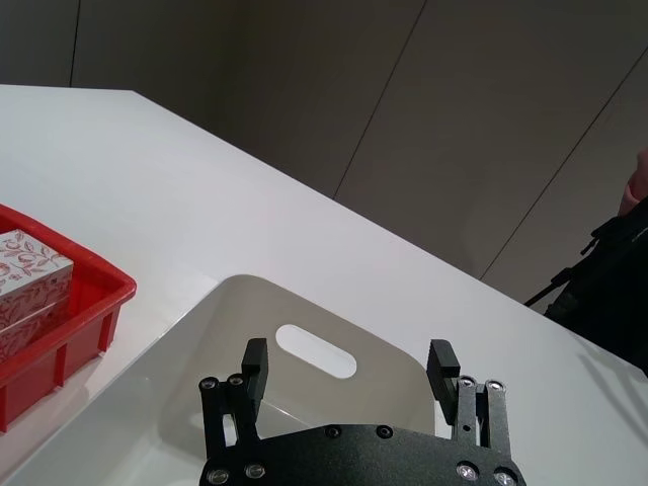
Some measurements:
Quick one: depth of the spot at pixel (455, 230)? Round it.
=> Roughly 3.7 meters.
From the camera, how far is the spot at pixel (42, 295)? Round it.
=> I'd estimate 0.3 meters.
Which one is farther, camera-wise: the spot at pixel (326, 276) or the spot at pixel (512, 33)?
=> the spot at pixel (512, 33)
